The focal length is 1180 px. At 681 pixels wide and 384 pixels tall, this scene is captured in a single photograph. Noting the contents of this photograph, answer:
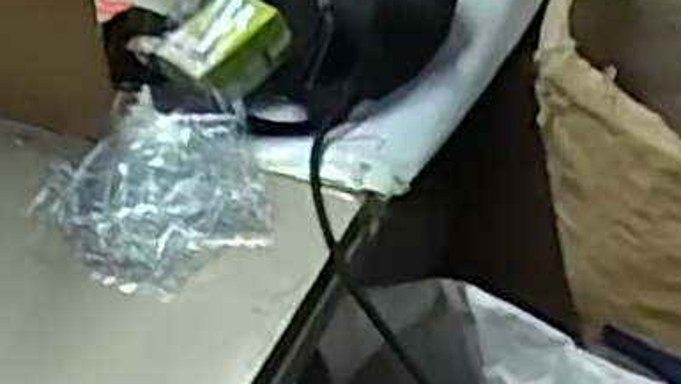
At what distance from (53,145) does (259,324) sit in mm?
207

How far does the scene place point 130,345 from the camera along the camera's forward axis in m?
0.58

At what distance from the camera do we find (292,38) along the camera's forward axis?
784mm

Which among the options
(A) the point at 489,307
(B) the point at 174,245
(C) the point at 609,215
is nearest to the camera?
(B) the point at 174,245

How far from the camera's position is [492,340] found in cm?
77.9

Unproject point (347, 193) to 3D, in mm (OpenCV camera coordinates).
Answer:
(3, 1, 702)

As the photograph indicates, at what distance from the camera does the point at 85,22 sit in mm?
690

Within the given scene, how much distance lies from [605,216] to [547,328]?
0.20 m

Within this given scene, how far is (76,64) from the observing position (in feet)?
2.40

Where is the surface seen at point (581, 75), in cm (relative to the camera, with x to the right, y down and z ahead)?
(17.8, -8.8, 92.8)

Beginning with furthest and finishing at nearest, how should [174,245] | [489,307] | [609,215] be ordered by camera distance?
[609,215], [489,307], [174,245]

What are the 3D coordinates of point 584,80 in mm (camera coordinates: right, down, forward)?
(179, -83, 922)

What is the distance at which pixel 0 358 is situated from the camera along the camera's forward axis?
0.57m

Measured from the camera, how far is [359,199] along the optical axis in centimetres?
69.8

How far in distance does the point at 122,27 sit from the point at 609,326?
1.483 ft

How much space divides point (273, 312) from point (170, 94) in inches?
8.18

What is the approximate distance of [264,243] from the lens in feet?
2.17

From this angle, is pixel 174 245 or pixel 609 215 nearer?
pixel 174 245

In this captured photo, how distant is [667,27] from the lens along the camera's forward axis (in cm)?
116.2

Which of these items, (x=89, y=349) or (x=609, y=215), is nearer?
(x=89, y=349)

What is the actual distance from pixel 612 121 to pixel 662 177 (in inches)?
2.12

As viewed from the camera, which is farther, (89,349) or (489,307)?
(489,307)

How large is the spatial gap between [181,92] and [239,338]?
217 millimetres
